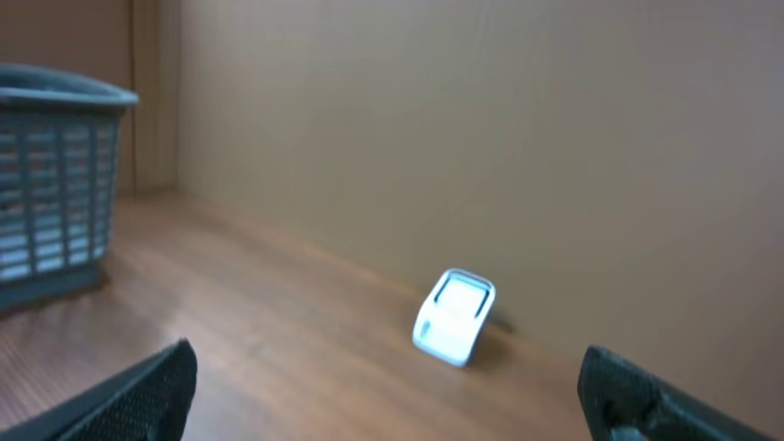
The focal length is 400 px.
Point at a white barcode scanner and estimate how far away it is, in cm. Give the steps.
Pixel: (458, 301)
Edges: (435, 355), (470, 273)
Apparent size = sqrt((470 - 435)**2 + (355 - 273)**2) = 89 px
Physical size ~ 14.4 cm
Depth = focal length * physical size / apparent size = 400 * 14.4 / 89 = 64.7 cm
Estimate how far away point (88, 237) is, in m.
0.556
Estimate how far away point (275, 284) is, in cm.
68.4
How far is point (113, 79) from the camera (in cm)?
87.0
